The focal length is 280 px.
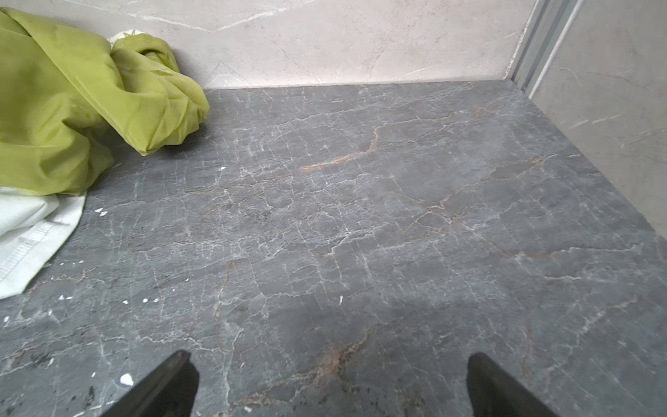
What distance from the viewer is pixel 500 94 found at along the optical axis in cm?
36.9

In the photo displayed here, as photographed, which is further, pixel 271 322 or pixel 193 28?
pixel 193 28

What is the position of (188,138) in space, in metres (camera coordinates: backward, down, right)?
(-0.311, -0.074, -0.164)

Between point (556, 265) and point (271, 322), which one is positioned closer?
point (271, 322)

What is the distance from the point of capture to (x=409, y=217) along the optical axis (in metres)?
0.24

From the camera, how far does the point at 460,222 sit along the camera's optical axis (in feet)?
0.77

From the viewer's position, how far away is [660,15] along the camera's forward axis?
268mm

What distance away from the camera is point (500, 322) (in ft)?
0.60

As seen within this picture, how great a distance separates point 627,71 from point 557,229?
0.21 m

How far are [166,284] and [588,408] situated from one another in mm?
269

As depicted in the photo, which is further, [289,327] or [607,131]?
[607,131]

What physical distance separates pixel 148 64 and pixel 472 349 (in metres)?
0.36

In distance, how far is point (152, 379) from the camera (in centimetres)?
7.9

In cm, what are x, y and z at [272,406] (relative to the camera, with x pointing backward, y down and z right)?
(-15.6, 10.3, -3.4)

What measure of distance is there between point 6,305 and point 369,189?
0.925ft

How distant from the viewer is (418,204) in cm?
24.8

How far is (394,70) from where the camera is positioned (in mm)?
418

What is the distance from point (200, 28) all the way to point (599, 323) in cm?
49.5

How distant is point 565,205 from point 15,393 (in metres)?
0.41

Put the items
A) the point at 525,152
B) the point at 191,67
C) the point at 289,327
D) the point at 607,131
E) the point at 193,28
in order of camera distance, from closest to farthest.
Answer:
the point at 289,327 → the point at 525,152 → the point at 607,131 → the point at 193,28 → the point at 191,67

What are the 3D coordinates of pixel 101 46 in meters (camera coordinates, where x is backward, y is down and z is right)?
(-0.237, -0.132, -0.201)

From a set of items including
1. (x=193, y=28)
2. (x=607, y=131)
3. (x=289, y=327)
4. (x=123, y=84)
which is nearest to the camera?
(x=289, y=327)

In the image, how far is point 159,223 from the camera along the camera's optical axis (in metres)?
0.24
